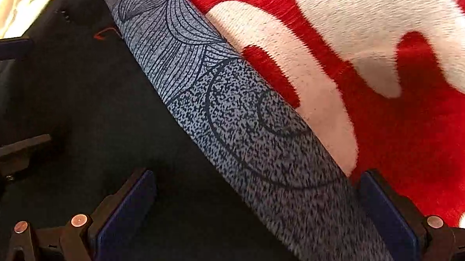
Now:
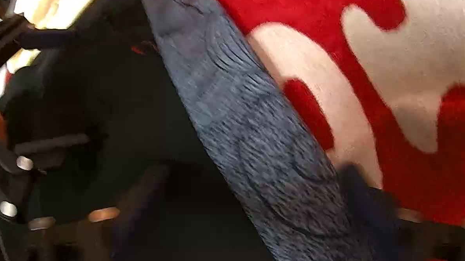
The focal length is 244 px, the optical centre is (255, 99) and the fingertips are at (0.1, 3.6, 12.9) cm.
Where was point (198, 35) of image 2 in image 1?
[159, 15]
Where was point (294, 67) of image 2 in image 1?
[251, 37]
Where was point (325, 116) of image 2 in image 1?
[287, 77]
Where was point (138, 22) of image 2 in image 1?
[98, 12]
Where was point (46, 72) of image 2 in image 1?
[9, 76]
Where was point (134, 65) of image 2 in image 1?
[97, 55]
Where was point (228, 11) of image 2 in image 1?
out of view
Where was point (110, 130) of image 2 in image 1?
[77, 124]
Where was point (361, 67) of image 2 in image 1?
[315, 29]
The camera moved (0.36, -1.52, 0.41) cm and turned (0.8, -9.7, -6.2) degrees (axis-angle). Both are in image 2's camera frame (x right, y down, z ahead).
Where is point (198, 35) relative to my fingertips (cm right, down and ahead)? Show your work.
Match in image 1: (159, 15)
Lens distortion: too large to triangulate
Depth by eye ≈ 13.4 cm
Right of the camera ≈ -3.3 cm
Down from the camera ≈ -3.7 cm
From the fingertips = (right, down, depth) − fingertips = (-3.3, -3.7, 13.4) − (0.1, 3.6, 12.9) = (-3.4, -7.3, 0.5) cm
Is that point where the fingertips would close? no
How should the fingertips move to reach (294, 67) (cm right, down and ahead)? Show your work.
Match in image 1: (251, 37)
Lens distortion: small
With the camera's turn undone = (251, 37) rotated by (-0.8, 9.7, 6.2) degrees = (299, 42)
Parallax in y = 42 − 67 = -25 px
Pixels from centre = 42 − 99 = -57 px
Depth = (focal length × move down − pixels from centre × move ahead) / parallax = (244 × (-1.52) − (-57) × 0.41) / (-25) = (-370.88 − (-23.37)) / (-25) = -347.51 / (-25) = 13.9 cm
Right of the camera = (x − centre x) × depth / focal length = (294 − 255) × 13.9 / 244 = 2.2 cm
Down from the camera = (y − centre y) × depth / focal length = (67 − 99) × 13.9 / 244 = -1.8 cm
From the fingertips = (right, down, depth) − fingertips = (2.2, -1.8, 13.9) − (0.1, 3.6, 12.9) = (2.1, -5.4, 1.0) cm
Is that point where the fingertips would close? no
